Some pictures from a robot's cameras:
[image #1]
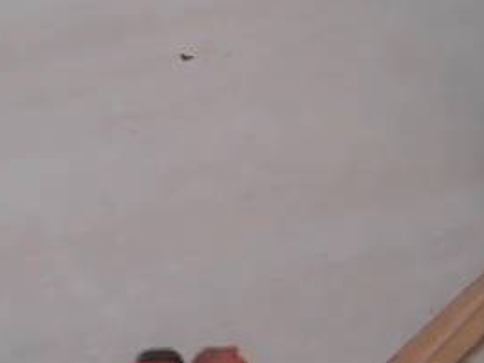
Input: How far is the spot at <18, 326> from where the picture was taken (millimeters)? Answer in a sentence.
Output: It's roughly 341 millimeters from the lens.
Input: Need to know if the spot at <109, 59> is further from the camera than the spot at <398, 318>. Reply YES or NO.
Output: YES
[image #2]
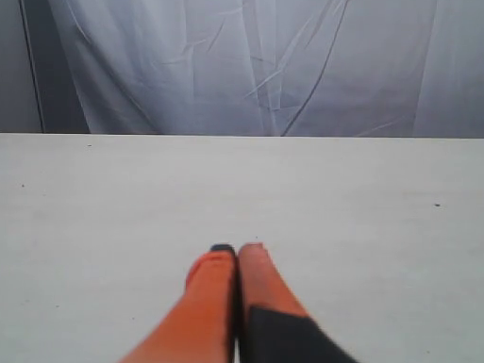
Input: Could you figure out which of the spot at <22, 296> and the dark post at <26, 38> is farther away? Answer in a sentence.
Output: The more distant is the dark post at <26, 38>.
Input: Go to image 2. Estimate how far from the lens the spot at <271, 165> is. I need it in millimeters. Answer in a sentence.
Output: Its depth is about 634 millimeters.
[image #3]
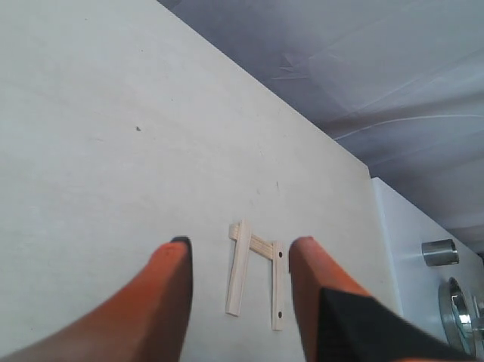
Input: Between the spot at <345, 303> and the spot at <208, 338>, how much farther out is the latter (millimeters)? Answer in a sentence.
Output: The gap is 303 millimeters.
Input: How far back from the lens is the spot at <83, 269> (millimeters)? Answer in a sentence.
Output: I'd estimate 303 millimeters.
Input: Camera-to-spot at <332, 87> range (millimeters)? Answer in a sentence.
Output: The camera is 836 millimeters from the spot at <332, 87>.
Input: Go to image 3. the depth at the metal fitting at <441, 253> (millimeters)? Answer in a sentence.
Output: I'd estimate 1106 millimeters.
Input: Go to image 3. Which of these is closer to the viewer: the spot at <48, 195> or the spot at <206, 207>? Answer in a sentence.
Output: The spot at <48, 195> is in front.
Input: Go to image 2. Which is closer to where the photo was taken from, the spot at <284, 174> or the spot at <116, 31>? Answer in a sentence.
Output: The spot at <284, 174> is closer to the camera.
